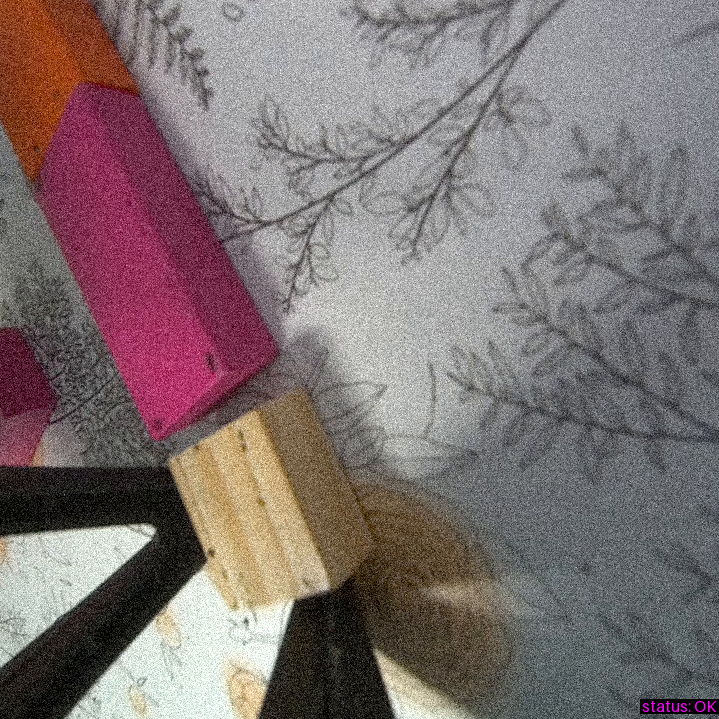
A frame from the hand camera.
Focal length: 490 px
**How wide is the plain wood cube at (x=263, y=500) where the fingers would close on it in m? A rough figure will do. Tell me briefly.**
The plain wood cube at (x=263, y=500) is roughly 0.03 m across.

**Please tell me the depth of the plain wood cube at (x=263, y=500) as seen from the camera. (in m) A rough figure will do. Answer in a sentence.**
The estimated depth of the plain wood cube at (x=263, y=500) from the camera is 0.08 m.

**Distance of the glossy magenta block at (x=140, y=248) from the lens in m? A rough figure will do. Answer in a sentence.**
The distance between the camera and the glossy magenta block at (x=140, y=248) comes out to 0.09 m.

